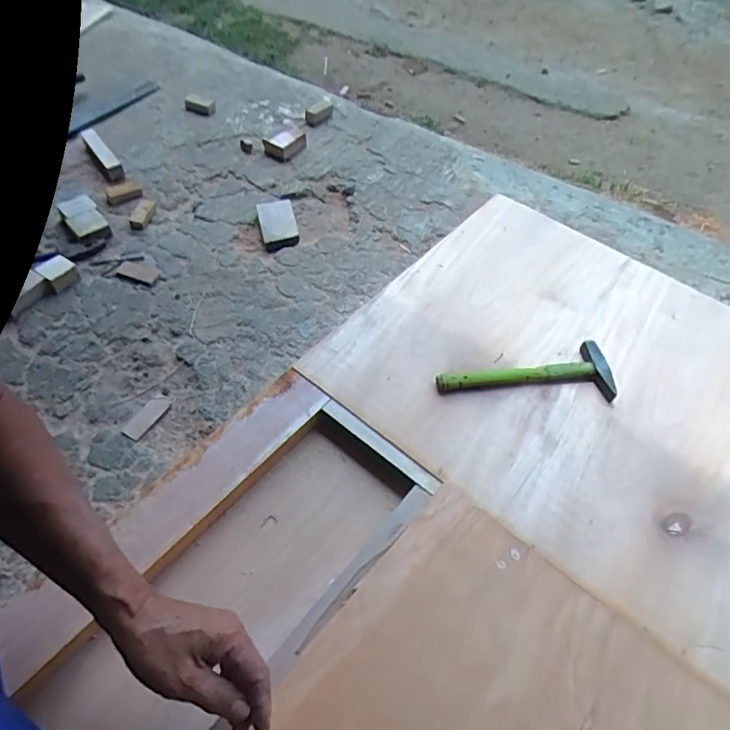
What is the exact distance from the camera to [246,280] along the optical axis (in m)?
0.950

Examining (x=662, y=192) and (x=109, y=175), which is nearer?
(x=109, y=175)

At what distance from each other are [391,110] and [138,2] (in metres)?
1.101

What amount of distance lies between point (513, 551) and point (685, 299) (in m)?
0.521

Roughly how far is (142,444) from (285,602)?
330 mm

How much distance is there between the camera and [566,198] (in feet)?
3.682

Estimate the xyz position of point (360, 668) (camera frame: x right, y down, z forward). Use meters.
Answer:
(-0.005, 0.299, 0.511)

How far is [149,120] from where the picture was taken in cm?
120.8

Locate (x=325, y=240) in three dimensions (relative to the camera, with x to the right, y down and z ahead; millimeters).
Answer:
(-79, -248, 1032)

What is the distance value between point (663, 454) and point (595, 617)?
0.780ft

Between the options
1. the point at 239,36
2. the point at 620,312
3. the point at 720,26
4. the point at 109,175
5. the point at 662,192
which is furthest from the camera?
the point at 720,26

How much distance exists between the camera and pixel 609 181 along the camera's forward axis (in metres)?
1.332

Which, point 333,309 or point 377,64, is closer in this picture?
point 333,309

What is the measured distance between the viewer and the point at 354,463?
0.667 m

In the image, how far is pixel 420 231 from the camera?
1.046 metres

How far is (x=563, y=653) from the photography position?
52.0 cm

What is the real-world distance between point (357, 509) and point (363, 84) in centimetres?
137.4

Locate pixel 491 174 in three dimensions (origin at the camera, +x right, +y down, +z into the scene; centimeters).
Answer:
(27.9, -42.2, 114.6)

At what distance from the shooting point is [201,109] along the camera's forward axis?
4.063ft

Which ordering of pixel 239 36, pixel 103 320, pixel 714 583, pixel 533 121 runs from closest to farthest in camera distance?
pixel 714 583, pixel 103 320, pixel 533 121, pixel 239 36

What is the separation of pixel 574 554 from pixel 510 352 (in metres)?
0.284

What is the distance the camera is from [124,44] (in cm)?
138.3

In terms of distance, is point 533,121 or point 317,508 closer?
point 317,508
